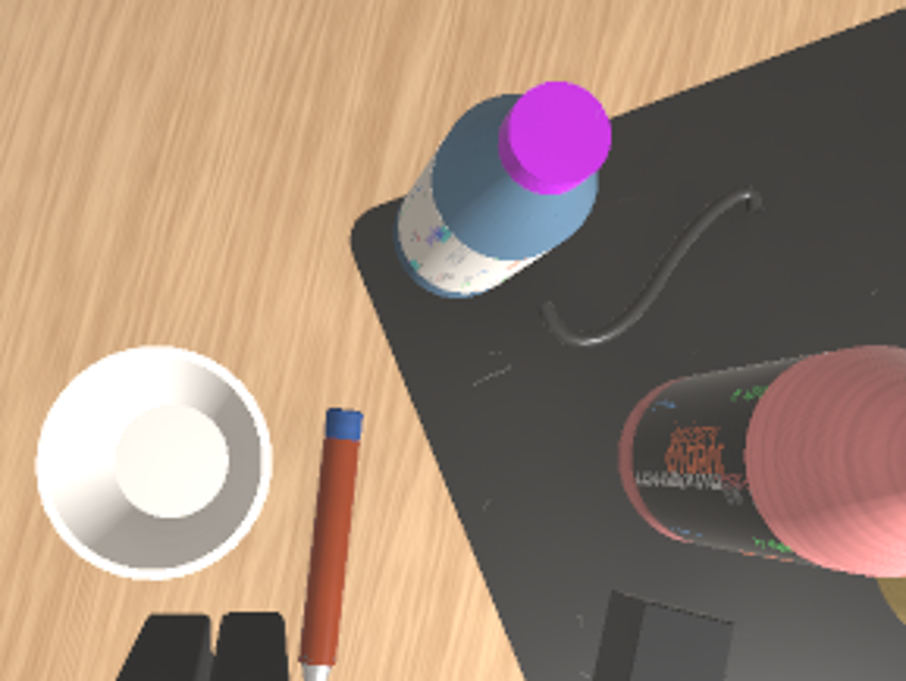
Relative to the gripper, how far over to the left or right is the marker in centimeters? Answer in a sentence.
That's 1.1 centimeters right.
Alignment to the bottle near <503, 189>, two components please: lateral and vertical. Answer in centimeters. Answer in a sentence.
Adjust 6.4 centimeters right and 1.7 centimeters up.
By how much should the gripper move forward to bring its tips level with the bottle near <503, 189> in centimeters? Tell me briefly.
The bottle near <503, 189>: 23.1 centimeters.
